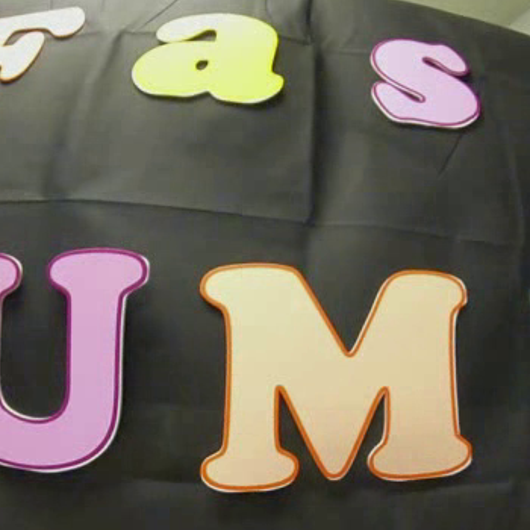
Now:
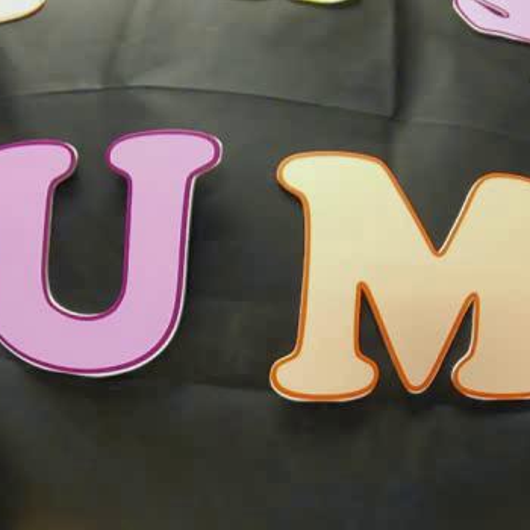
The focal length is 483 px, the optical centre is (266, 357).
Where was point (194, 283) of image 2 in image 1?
[129, 390]
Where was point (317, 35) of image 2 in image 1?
[240, 139]
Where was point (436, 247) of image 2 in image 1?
[348, 348]
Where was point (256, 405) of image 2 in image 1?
[191, 495]
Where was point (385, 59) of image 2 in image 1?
[303, 160]
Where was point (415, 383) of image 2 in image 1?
[333, 472]
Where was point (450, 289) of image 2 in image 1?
[362, 386]
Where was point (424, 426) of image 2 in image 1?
[346, 506]
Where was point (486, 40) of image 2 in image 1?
[402, 129]
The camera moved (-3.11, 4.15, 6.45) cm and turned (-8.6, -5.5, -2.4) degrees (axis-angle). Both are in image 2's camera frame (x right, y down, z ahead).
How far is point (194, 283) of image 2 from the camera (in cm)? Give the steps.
In image 1: (129, 390)
Lens distortion: too large to triangulate
Estimated depth: about 50.2 cm
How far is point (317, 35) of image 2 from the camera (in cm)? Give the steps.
In image 1: (240, 139)
Lens distortion: too large to triangulate
Estimated depth: about 50.1 cm
